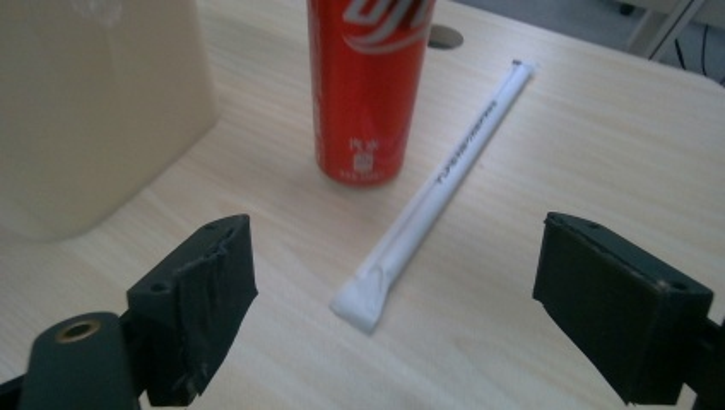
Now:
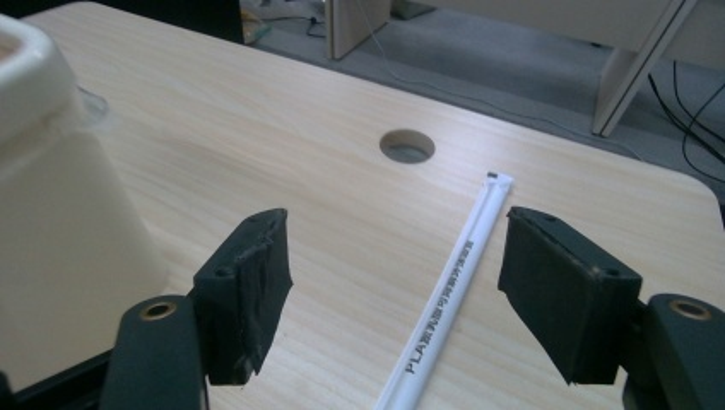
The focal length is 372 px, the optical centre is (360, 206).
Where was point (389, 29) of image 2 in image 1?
out of view
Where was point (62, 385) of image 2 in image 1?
on the gripper
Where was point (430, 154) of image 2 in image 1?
[458, 44]
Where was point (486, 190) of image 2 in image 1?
[509, 73]
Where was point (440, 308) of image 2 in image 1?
[465, 144]
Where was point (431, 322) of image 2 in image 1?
[457, 153]
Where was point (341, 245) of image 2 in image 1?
hidden
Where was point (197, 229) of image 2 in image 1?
[245, 82]
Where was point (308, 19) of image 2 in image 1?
out of view
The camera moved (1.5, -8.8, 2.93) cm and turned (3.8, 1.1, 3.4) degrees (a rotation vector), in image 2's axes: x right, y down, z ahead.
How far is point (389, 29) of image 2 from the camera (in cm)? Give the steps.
Same point in image 1: out of view, so can't triangulate
Estimated depth ~ 199.5 cm
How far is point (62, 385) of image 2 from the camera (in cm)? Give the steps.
Same point in image 1: it moves with the camera, so can't triangulate
Estimated depth ~ 5.7 cm
